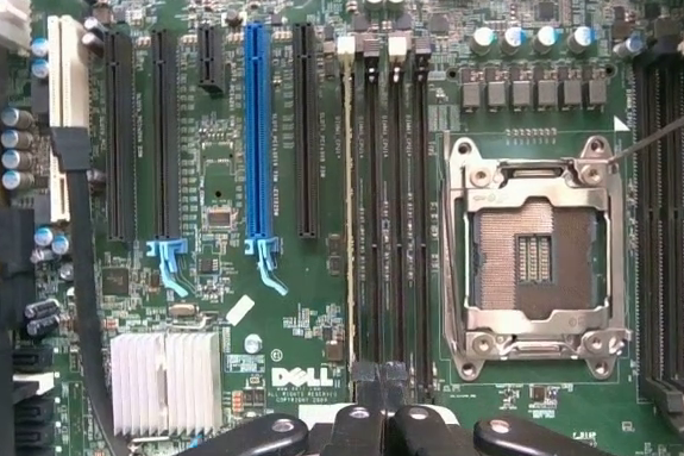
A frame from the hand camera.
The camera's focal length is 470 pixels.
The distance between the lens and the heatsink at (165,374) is 19.7 centimeters.
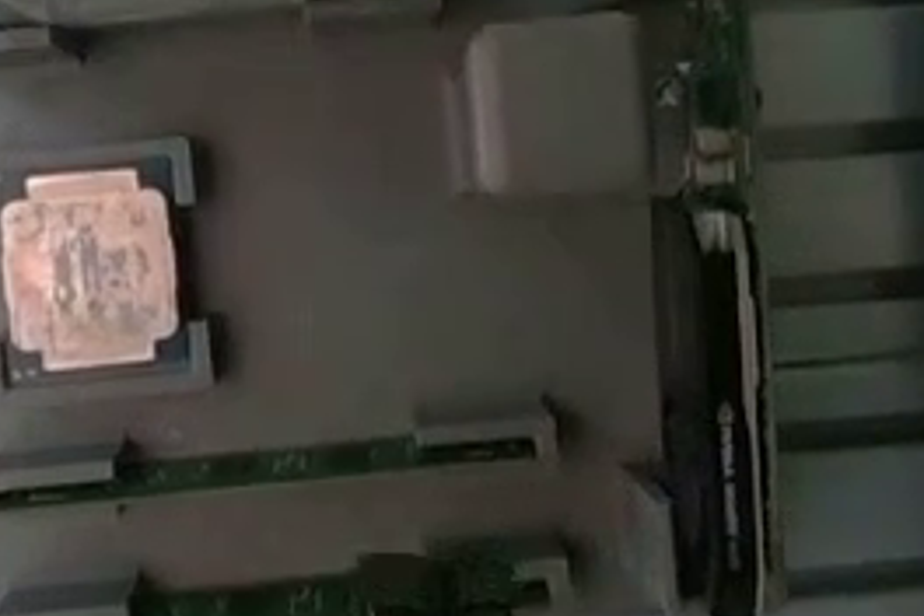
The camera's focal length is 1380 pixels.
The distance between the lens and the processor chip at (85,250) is 34.8 centimeters.
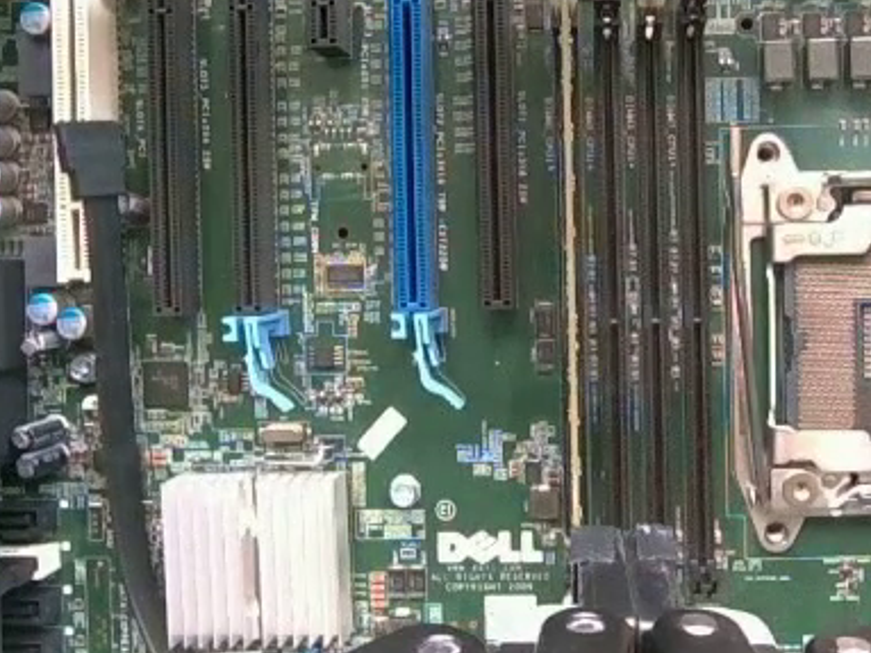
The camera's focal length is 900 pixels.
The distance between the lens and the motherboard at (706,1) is 20.7 centimeters.
